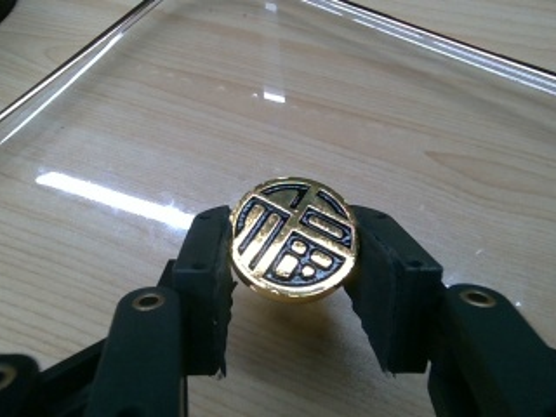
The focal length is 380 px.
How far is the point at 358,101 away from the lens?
168mm

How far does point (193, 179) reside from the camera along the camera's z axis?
14.4cm

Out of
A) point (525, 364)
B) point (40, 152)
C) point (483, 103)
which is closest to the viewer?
point (525, 364)

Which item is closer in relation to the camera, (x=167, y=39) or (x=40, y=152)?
(x=40, y=152)

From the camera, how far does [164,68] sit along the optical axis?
171 millimetres

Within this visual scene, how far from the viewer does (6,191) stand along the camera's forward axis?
0.136m

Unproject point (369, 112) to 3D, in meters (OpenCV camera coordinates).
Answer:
(0.039, -0.042, 0.165)

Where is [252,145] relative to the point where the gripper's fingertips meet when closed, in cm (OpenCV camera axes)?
(-1.3, -3.2, 4.1)

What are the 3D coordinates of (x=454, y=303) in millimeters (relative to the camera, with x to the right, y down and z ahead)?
(31, 17, 67)

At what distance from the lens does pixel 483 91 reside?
175 millimetres

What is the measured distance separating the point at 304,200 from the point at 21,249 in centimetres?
10.3

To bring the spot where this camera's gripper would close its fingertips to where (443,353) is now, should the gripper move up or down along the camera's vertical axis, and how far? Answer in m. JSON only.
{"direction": "down", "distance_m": 0.020}

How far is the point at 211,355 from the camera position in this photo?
0.239 feet

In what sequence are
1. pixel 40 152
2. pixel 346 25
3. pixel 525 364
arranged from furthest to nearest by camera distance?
1. pixel 346 25
2. pixel 40 152
3. pixel 525 364

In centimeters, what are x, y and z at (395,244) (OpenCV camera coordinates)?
(2.4, 0.7, 8.0)

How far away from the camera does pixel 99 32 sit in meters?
0.182

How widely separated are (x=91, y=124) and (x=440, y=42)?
0.169 metres

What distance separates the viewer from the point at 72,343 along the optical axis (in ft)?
0.372

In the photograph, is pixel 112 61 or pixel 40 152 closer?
pixel 40 152

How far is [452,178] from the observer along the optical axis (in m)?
0.151

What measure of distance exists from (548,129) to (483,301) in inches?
5.33

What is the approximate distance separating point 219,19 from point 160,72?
0.045 meters

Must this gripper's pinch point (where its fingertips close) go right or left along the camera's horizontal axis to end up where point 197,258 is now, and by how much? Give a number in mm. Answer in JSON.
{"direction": "left", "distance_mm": 19}

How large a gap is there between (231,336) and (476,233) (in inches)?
3.72

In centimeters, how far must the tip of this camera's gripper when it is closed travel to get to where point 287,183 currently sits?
2.3

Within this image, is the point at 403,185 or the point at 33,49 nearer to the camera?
the point at 403,185

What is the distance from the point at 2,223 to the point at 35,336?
4.5 centimetres
